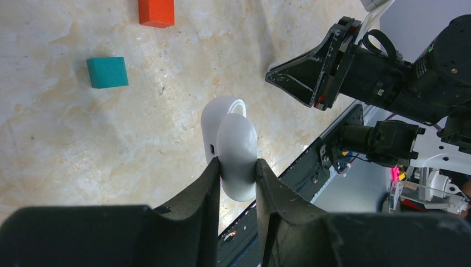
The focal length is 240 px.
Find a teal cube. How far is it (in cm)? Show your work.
Location: (106, 68)
Opposite edges: (105, 57), (109, 87)
Apparent span = sqrt((109 - 105)^2 + (87 - 57)^2) = 30 px
Physical span: about 2.5 cm
Depth = focal length * physical span / apparent span = 240 * 2.5 / 30 = 20.0 cm
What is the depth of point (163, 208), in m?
0.076
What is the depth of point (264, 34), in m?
0.346
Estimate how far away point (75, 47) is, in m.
0.205
